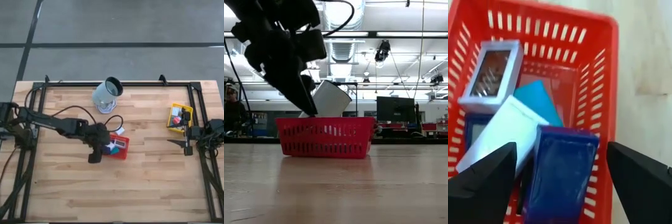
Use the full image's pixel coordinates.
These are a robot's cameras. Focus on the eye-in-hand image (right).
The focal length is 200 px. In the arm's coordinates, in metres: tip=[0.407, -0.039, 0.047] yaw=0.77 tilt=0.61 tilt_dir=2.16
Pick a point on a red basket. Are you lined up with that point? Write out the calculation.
Red basket: pixel (605, 93)
Going straight down, the gripper lands at: (563, 148)
Error right in the image: about 0.031 m
Error up in the image: about 0.036 m
Image right, in the arm's axes = (cos(yaw), sin(yaw)) = (cos(0.77), sin(0.77)) = (0.718, 0.696)
Image up, in the arm's axes = (-sin(yaw), cos(yaw)) = (-0.696, 0.718)
Move = error right * image right + error up * image up = 0.031 * (0.718, 0.696) + 0.036 * (-0.696, 0.718) = (-0.003, 0.047) m
Goal = tip + move = (0.407, -0.039) + (-0.003, 0.047) = (0.404, 0.008) m
Length of the move = sqrt((-0.003)^2 + 0.047^2) = 0.047 m
Lined up (within 0.02 m)? 0.047 >= 0.02, so no
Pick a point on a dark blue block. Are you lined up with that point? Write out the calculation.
Dark blue block: pixel (558, 168)
Going straight down, the gripper lands at: (563, 148)
Error right in the image: about -0.003 m
Error up in the image: about -0.011 m
Image right, in the arm's axes = (cos(yaw), sin(yaw)) = (cos(0.77), sin(0.77)) = (0.718, 0.696)
Image up, in the arm's axes = (-sin(yaw), cos(yaw)) = (-0.696, 0.718)
Move = error right * image right + error up * image up = -0.003 * (0.718, 0.696) + (-0.011) * (-0.696, 0.718) = (0.006, -0.010) m
Goal = tip + move = (0.407, -0.039) + (0.006, -0.010) = (0.413, -0.049) m
Length of the move = sqrt(0.006^2 + (-0.010)^2) = 0.012 m
Lined up (within 0.02 m)? 0.012 < 0.02, so yes
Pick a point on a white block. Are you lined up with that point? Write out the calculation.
White block: pixel (502, 130)
Going straight down, the gripper lands at: (563, 148)
Error right in the image: about -0.035 m
Error up in the image: about 0.013 m
Image right, in the arm's axes = (cos(yaw), sin(yaw)) = (cos(0.77), sin(0.77)) = (0.718, 0.696)
Image up, in the arm's axes = (-sin(yaw), cos(yaw)) = (-0.696, 0.718)
Move = error right * image right + error up * image up = -0.035 * (0.718, 0.696) + 0.013 * (-0.696, 0.718) = (-0.034, -0.015) m
Goal = tip + move = (0.407, -0.039) + (-0.034, -0.015) = (0.373, -0.054) m
Length of the move = sqrt((-0.034)^2 + (-0.015)^2) = 0.037 m
Lined up (within 0.02 m)? 0.037 >= 0.02, so no
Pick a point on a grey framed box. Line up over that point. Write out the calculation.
Grey framed box: pixel (492, 74)
Going straight down, the gripper lands at: (563, 148)
Error right in the image: about -0.046 m
Error up in the image: about 0.057 m
Image right, in the arm's axes = (cos(yaw), sin(yaw)) = (cos(0.77), sin(0.77)) = (0.718, 0.696)
Image up, in the arm's axes = (-sin(yaw), cos(yaw)) = (-0.696, 0.718)
Move = error right * image right + error up * image up = -0.046 * (0.718, 0.696) + 0.057 * (-0.696, 0.718) = (-0.073, 0.009) m
Goal = tip + move = (0.407, -0.039) + (-0.073, 0.009) = (0.334, -0.030) m
Length of the move = sqrt((-0.073)^2 + 0.009^2) = 0.074 m
Lined up to begin with (within 0.02 m)? 0.074 >= 0.02, so no
